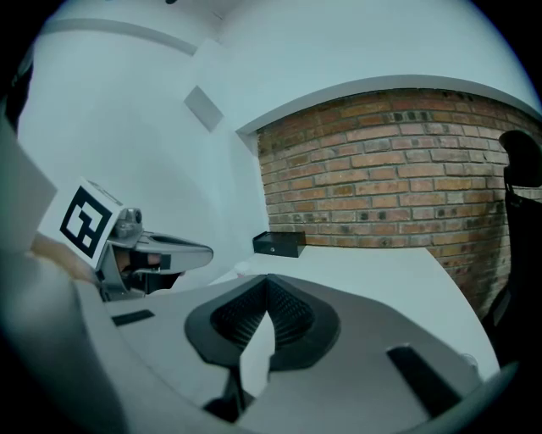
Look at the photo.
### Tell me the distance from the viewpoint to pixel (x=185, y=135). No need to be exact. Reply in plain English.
The range from the camera to pixel (x=185, y=135) is 20 inches.

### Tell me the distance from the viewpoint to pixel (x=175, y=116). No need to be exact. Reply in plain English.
The range from the camera to pixel (x=175, y=116) is 18 inches.

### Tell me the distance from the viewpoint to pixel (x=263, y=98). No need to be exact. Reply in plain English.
The range from the camera to pixel (x=263, y=98) is 18 inches.

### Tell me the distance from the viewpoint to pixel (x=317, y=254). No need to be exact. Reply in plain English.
The range from the camera to pixel (x=317, y=254) is 21 inches.

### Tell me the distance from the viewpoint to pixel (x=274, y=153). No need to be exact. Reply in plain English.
The range from the camera to pixel (x=274, y=153) is 26 inches.

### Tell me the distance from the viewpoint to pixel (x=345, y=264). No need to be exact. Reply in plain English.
The range from the camera to pixel (x=345, y=264) is 17 inches.

